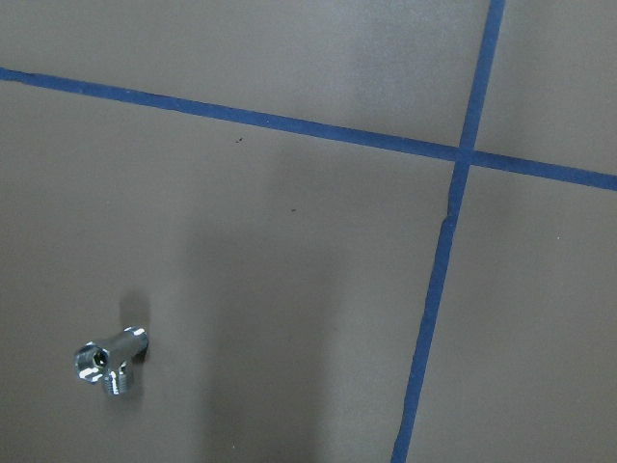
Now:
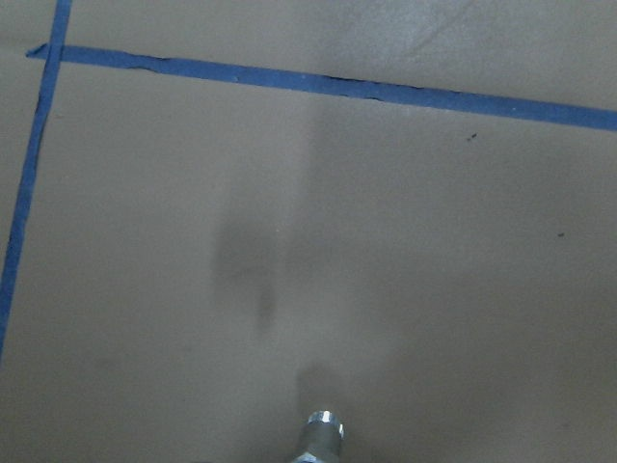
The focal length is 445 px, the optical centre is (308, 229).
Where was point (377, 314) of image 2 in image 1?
[174, 260]
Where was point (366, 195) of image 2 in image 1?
[169, 177]
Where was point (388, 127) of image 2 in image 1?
[184, 130]
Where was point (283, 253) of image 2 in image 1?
[112, 217]
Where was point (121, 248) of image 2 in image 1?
out of view
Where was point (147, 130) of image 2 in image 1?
[18, 126]
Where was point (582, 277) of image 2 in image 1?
[306, 237]
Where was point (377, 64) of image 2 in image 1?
[178, 84]
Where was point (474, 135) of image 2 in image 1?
[241, 139]
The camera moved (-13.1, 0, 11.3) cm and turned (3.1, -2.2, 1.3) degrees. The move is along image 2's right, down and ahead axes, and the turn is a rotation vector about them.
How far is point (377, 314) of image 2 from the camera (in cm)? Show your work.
Same point in image 1: (174, 260)
Lens distortion: small
Corrected for the turn = (174, 260) rotated by (-3.1, 2.2, -1.3) degrees = (193, 287)
Disparity in x = 193 − 377 = -184 px
Pixels from centre = 193 − 308 = -115 px
Depth = (focal length × move right − pixels from centre × move ahead) / disparity = (445 × (-13.1) − (-115) × 11.3) / (-184) = (-5829.5 − (-1299.5)) / (-184) = -4530 / (-184) = 24.6 cm
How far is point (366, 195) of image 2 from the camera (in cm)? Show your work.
Same point in image 1: (169, 177)
Lens distortion: small
Corrected for the turn = (169, 177) rotated by (-3.1, 2.2, -1.3) degrees = (187, 205)
Disparity in x = 187 − 366 = -179 px
Pixels from centre = 187 − 308 = -121 px
Depth = (focal length × move right − pixels from centre × move ahead) / disparity = (445 × (-13.1) − (-121) × 11.3) / (-179) = (-5829.5 − (-1367.3)) / (-179) = -4462.2 / (-179) = 24.9 cm
